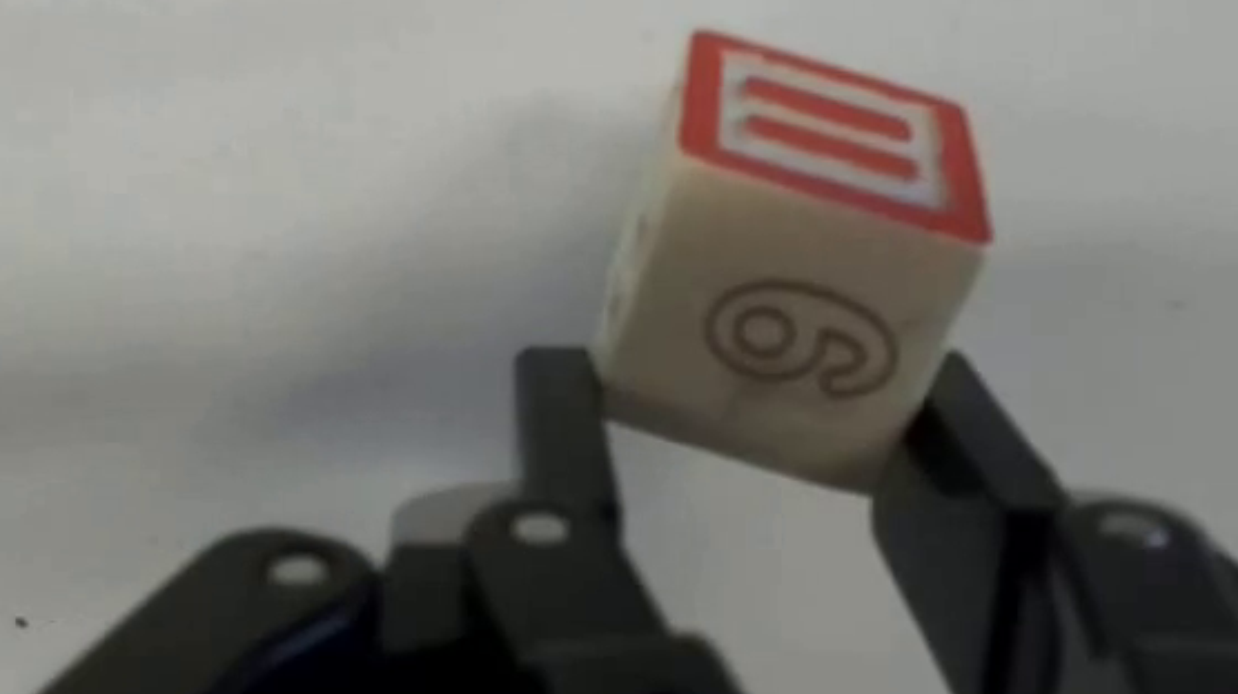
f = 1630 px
Query: Quick check: width of the small wooden block?
[A] 3 centimetres [B] 1 centimetre
Result: [A] 3 centimetres
Query: Depth of the small wooden block from the viewer?
[A] 2 centimetres [B] 3 centimetres [C] 7 centimetres [D] 14 centimetres
Result: [D] 14 centimetres
